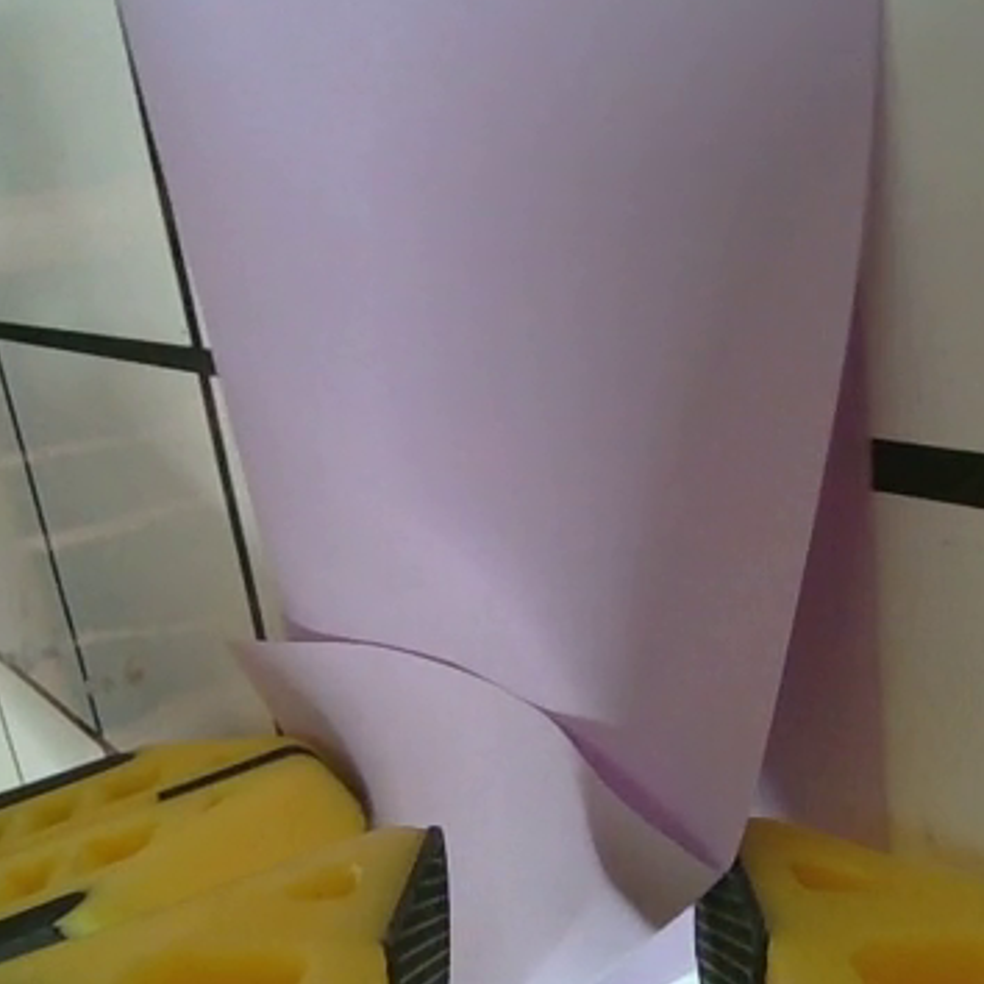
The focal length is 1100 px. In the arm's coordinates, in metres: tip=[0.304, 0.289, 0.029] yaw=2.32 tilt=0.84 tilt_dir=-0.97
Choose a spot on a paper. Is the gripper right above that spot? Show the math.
Paper: pixel (510, 73)
Going straight down, the gripper lands at: (695, 798)
Gap right in the picture ~ -0.022 m
Gap up in the picture ~ 0.064 m
Picture right, in the arm's axes = (cos(yaw), sin(yaw)) = (cos(2.32), sin(2.32)) = (-0.681, 0.732)
Picture up, in the arm's axes = (-sin(yaw), cos(yaw)) = (-0.732, -0.681)
Move = gap right * picture right + gap up * picture up = -0.022 * (-0.681, 0.732) + 0.064 * (-0.732, -0.681) = (-0.032, -0.060) m
Goal = tip + move = (0.304, 0.289) + (-0.032, -0.060) = (0.272, 0.229) m
Distance to move = sqrt((-0.032)**2 + (-0.060)**2) = 0.068 m
Lined up (within 0.02 m)? 0.068 >= 0.02, so no
